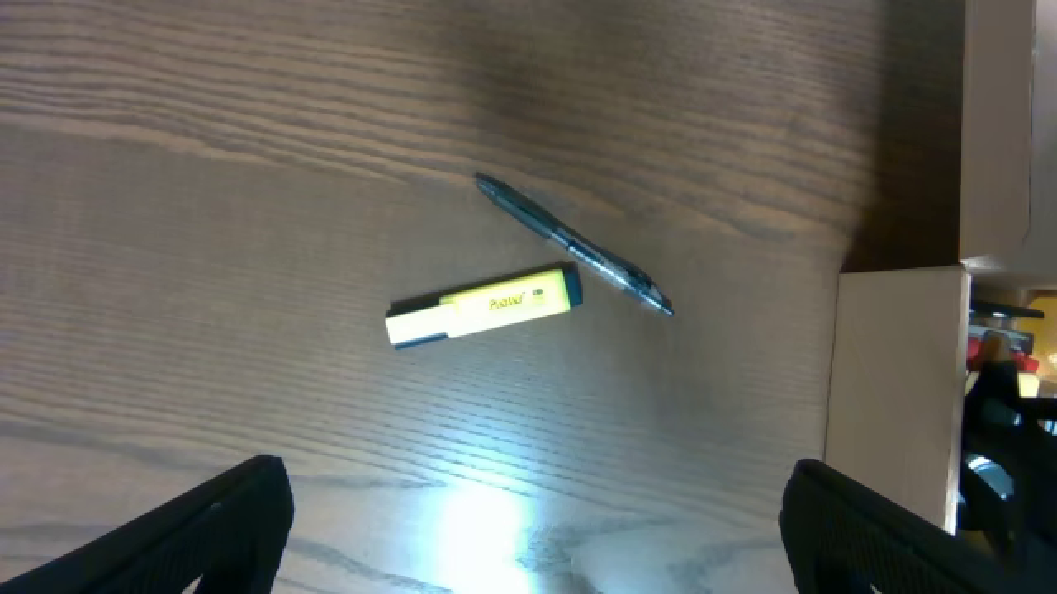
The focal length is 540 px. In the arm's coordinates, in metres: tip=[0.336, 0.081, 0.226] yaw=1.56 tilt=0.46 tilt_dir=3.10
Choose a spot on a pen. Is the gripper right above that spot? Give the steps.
Pen: pixel (615, 269)
Spot straight below the gripper: (524, 354)
Gap right in the picture ≈ 0.053 m
Gap up in the picture ≈ 0.052 m
Picture right, in the arm's axes = (cos(yaw), sin(yaw)) = (cos(1.56), sin(1.56)) = (0.011, 1.000)
Picture up, in the arm's axes = (-sin(yaw), cos(yaw)) = (-1.000, 0.011)
Move = gap right × picture right + gap up × picture up = 0.053 × (0.011, 1.000) + 0.052 × (-1.000, 0.011) = (-0.051, 0.054) m
Goal = tip + move = (0.336, 0.081) + (-0.051, 0.054) = (0.285, 0.135) m
Length of the move = √((-0.051)² + 0.054²) = 0.074 m
Lined up (within 0.02 m)? 0.074 ≥ 0.02, so no
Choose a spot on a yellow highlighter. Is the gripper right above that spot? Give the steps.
Yellow highlighter: pixel (453, 314)
Spot straight below the gripper: (524, 354)
Gap right in the picture ≈ -0.043 m
Gap up in the picture ≈ 0.025 m
Picture right, in the arm's axes = (cos(yaw), sin(yaw)) = (cos(1.56), sin(1.56)) = (0.011, 1.000)
Picture up, in the arm's axes = (-sin(yaw), cos(yaw)) = (-1.000, 0.011)
Move = gap right × picture right + gap up × picture up = -0.043 × (0.011, 1.000) + 0.025 × (-1.000, 0.011) = (-0.025, -0.043) m
Goal = tip + move = (0.336, 0.081) + (-0.025, -0.043) = (0.311, 0.038) m
Length of the move = √((-0.025)² + (-0.043)²) = 0.050 m
Lined up (within 0.02 m)? 0.050 ≥ 0.02, so no
